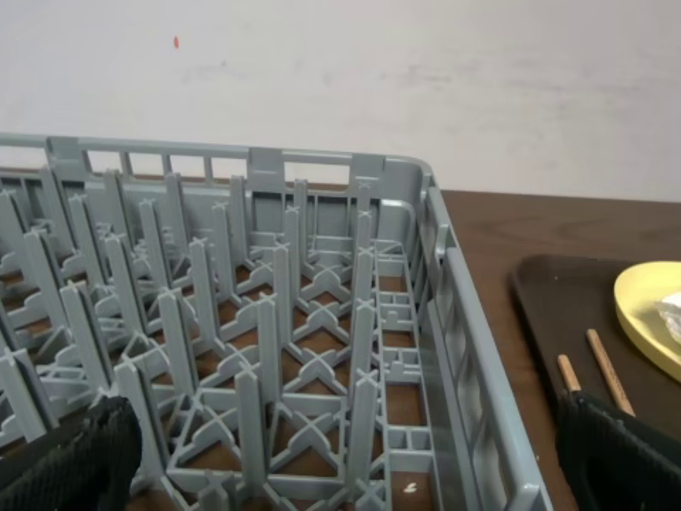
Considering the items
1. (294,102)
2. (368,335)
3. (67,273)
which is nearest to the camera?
(368,335)

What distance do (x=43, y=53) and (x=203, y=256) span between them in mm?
424

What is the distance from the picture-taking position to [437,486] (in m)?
0.242

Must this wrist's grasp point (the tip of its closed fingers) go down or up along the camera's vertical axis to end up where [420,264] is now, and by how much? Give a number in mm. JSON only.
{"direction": "up", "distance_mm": 27}

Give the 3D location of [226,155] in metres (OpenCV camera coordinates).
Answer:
(-0.105, -0.092, 0.424)

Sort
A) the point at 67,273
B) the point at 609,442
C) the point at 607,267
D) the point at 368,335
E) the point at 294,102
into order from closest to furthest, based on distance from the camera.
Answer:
the point at 609,442, the point at 368,335, the point at 67,273, the point at 607,267, the point at 294,102

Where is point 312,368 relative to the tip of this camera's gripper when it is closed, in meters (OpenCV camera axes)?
(-0.018, 0.041, 0.212)

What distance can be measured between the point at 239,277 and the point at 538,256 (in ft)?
0.964

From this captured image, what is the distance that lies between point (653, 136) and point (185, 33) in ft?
1.921

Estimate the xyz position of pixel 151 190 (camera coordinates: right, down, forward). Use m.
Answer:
(-0.171, -0.058, 0.418)

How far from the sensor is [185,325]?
0.866 ft

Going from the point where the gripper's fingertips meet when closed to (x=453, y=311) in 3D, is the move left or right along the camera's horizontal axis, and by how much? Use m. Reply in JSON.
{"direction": "right", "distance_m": 0.065}

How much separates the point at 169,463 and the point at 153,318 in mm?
137

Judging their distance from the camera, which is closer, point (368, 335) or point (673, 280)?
point (368, 335)

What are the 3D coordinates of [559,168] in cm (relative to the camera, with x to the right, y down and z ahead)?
(28.8, -11.5, 60.1)

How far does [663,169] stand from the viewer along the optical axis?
1.962ft

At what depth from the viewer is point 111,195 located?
397 mm

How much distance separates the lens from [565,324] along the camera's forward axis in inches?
14.87

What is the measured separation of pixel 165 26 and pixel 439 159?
1.190ft

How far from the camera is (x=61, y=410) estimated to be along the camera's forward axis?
278 millimetres

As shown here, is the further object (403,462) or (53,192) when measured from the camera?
(53,192)

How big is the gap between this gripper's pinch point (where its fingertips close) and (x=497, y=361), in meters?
0.131

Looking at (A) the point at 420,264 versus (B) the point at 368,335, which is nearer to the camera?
(B) the point at 368,335

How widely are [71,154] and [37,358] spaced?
0.642ft

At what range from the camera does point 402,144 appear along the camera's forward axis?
0.589 m

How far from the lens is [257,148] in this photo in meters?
0.418

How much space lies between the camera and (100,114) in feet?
1.881
